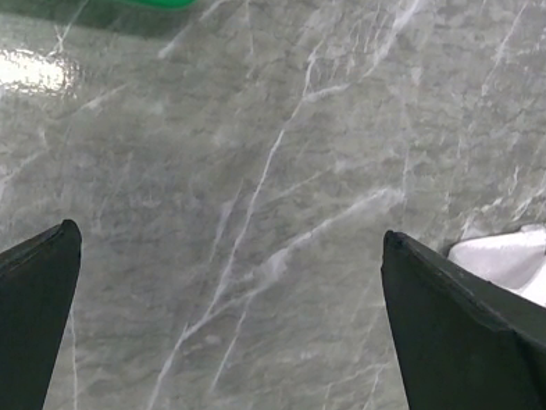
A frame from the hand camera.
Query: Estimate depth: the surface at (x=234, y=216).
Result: 29.9cm.
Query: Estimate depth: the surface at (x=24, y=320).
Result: 11.3cm.
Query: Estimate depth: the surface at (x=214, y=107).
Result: 28.6cm.
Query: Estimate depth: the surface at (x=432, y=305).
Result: 11.0cm.
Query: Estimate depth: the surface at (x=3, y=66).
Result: 24.5cm.
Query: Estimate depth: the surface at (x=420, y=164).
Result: 34.1cm.
